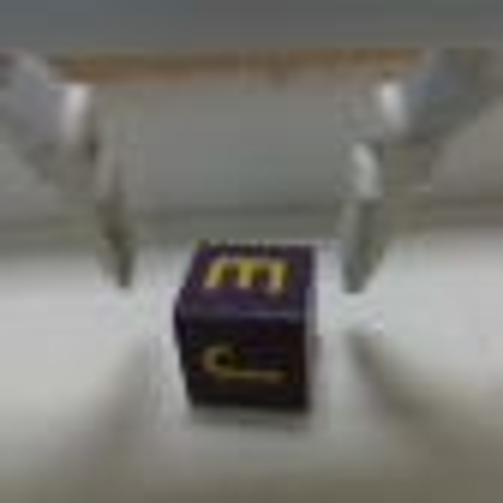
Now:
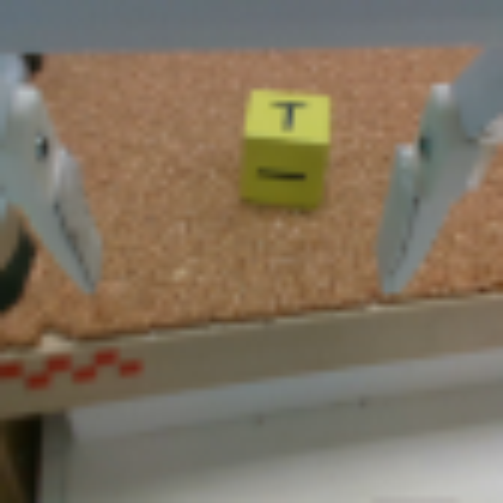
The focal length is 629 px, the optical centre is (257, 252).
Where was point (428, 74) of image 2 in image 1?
out of view
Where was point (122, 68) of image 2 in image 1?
out of view
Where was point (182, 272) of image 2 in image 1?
out of view
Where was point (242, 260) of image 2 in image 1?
out of view
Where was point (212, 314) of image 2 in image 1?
out of view
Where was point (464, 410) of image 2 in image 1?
[416, 217]
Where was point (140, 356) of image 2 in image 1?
out of view
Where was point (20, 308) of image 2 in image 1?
out of view
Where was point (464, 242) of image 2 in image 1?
out of view
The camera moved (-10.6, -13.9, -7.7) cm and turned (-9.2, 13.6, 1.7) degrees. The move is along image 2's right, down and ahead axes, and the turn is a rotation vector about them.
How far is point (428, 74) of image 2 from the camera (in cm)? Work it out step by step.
Same point in image 1: out of view, so can't triangulate
Estimated depth ≈ 36.5 cm
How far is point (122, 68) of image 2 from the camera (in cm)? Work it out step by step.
Same point in image 1: out of view, so can't triangulate
Estimated depth ≈ 34.8 cm
